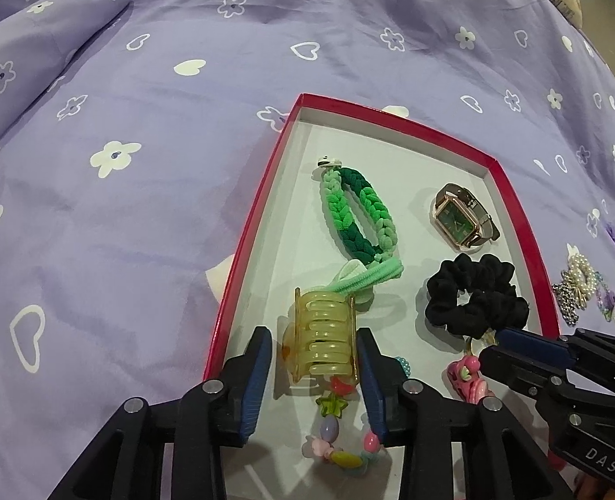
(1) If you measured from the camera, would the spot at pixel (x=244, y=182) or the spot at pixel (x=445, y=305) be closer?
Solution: spot at pixel (x=445, y=305)
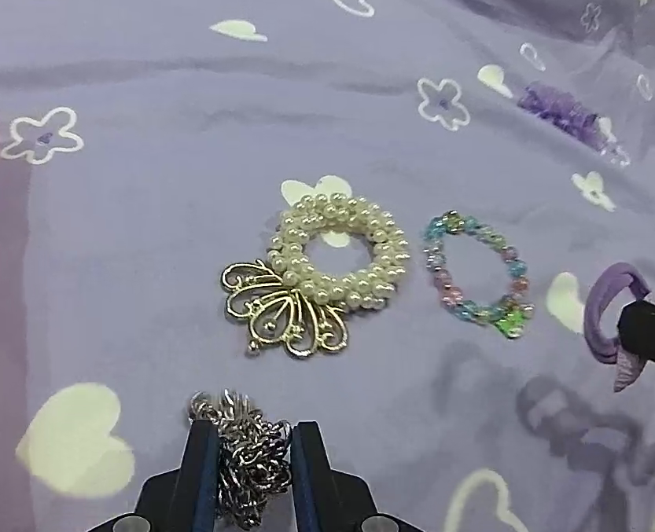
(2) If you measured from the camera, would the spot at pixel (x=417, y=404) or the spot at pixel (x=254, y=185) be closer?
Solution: spot at pixel (x=417, y=404)
